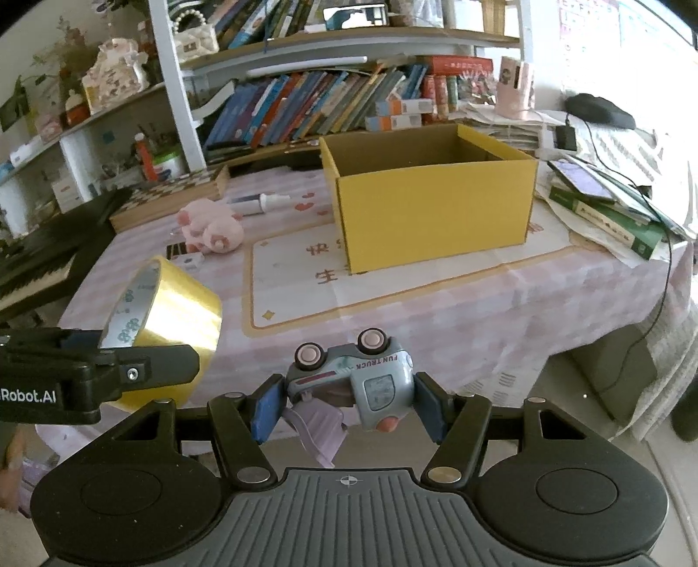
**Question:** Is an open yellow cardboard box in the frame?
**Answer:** Yes.

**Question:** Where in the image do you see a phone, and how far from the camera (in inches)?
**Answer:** x=585, y=179, 16.8 in

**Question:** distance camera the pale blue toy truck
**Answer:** 4.8 in.

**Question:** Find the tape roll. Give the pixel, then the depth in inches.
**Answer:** x=175, y=310, 5.4 in

